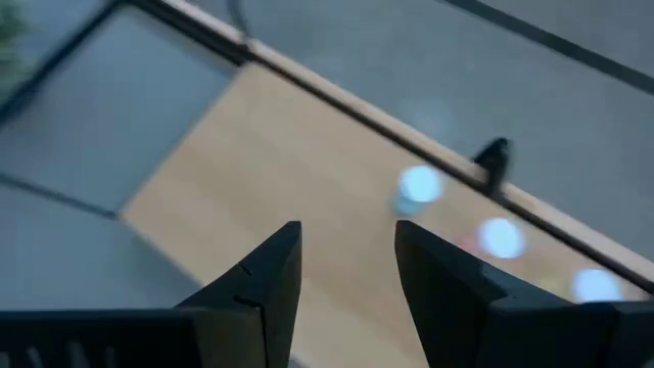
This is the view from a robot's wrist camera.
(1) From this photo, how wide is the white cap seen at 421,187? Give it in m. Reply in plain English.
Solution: The width across the white cap seen at 421,187 works out to 0.03 m.
